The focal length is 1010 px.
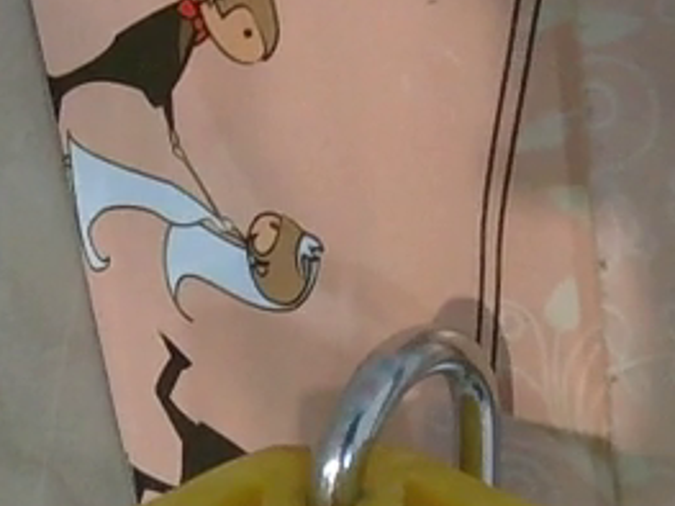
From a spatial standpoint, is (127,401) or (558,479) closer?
(558,479)

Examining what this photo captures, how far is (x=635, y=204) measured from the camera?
8.2 cm

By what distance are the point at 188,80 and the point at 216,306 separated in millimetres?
27

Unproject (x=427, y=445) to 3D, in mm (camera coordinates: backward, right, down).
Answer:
(-103, 9, 19)

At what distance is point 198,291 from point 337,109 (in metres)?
0.033

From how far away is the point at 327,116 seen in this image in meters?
0.100

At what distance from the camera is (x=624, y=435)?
0.090m

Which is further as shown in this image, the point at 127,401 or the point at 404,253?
the point at 127,401

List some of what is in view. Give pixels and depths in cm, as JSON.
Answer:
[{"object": "padlock", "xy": [401, 394], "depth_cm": 9.0}]

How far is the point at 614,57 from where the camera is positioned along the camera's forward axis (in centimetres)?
7.9

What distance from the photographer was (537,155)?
3.46 inches

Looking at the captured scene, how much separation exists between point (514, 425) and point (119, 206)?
55 millimetres

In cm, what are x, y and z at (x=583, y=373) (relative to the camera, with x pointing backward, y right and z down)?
(-9.3, 2.2, 1.1)

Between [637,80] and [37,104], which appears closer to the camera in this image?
[637,80]

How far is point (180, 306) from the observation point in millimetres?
123

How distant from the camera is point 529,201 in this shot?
0.294 feet

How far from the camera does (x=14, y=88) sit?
0.397ft
